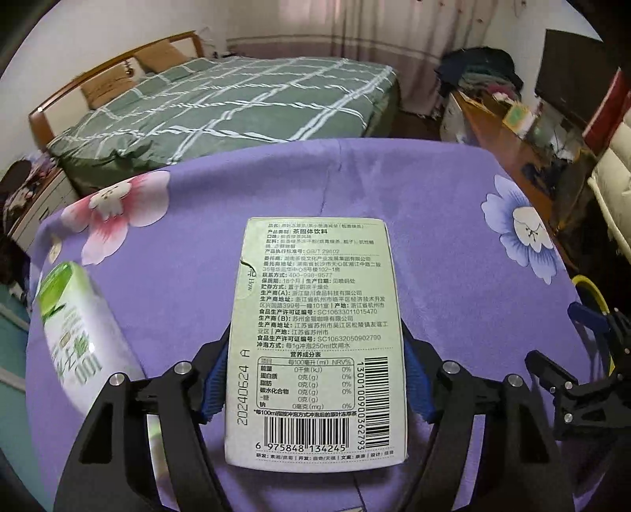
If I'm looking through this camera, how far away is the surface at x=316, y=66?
Roughly 1215 mm from the viewpoint.
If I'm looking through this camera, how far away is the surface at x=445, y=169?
Roughly 217 mm from the viewpoint.
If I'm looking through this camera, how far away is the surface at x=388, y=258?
Roughly 107 mm from the viewpoint.
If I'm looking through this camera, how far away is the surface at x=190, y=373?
Roughly 69 mm from the viewpoint.
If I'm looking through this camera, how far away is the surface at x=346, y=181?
Roughly 202 mm from the viewpoint.
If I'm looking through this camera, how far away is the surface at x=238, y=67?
Roughly 1356 mm from the viewpoint.
